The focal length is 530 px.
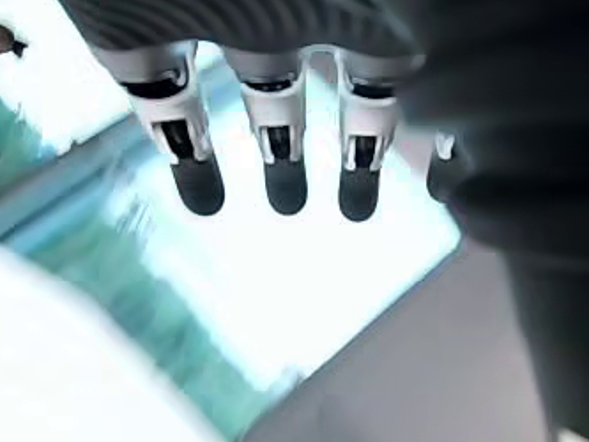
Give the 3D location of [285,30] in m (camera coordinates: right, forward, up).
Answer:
(-0.001, 0.094, 0.032)

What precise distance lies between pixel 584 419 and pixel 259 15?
76 mm

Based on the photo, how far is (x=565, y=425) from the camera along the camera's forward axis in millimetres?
62

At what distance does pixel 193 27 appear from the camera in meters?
0.10

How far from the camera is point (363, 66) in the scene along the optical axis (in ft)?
0.43

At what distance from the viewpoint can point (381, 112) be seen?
0.14m

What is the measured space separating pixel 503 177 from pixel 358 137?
4.00 inches

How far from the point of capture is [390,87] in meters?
0.14

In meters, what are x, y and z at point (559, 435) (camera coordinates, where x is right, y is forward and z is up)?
(0.034, 0.064, -0.027)

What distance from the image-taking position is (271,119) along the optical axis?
0.17 metres

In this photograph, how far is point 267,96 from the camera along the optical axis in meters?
0.16

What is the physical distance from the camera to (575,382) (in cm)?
5.8

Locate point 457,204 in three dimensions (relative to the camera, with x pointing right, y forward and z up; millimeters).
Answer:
(20, 65, 2)

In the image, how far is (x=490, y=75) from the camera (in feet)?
0.18
